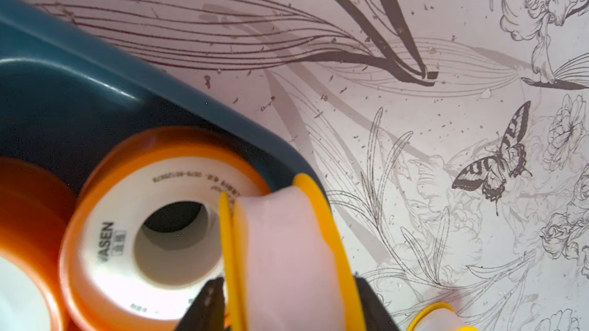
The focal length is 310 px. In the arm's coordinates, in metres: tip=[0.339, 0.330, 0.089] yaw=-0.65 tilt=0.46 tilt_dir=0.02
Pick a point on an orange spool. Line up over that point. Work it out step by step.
Orange spool: at (139, 185)
Spot straight below the gripper: (288, 298)
Error right in the picture ≈ -0.042 m
Error up in the picture ≈ 0.030 m
Picture right, in the arm's axes = (cos(yaw), sin(yaw)) = (cos(-0.65), sin(-0.65)) = (0.796, -0.605)
Picture up, in the arm's axes = (-sin(yaw), cos(yaw)) = (0.605, 0.796)
Move = error right × picture right + error up × picture up = -0.042 × (0.796, -0.605) + 0.030 × (0.605, 0.796) = (-0.015, 0.049) m
New position = tip + move = (0.339, 0.330) + (-0.015, 0.049) = (0.324, 0.379) m
Distance to move = √((-0.015)² + 0.049²) = 0.051 m
Lined up before the move (within 0.02 m)? 0.051 ≥ 0.02, so no
